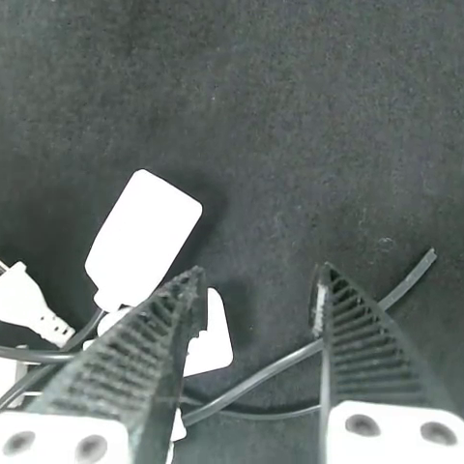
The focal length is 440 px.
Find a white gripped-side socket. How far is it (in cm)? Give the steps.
Position in the image: (152, 219)
Edge pixels: (99, 306), (172, 185)
Size in pixels = sqrt((172 - 99)**2 + (306 - 185)**2) = 141 px
Real size ~ 5.7 cm
Distance = focal length * real size / size in pixels = 440 * 5.7 / 141 = 17.8 cm
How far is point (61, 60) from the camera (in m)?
0.20
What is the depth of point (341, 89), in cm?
19.4
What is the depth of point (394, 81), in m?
0.19
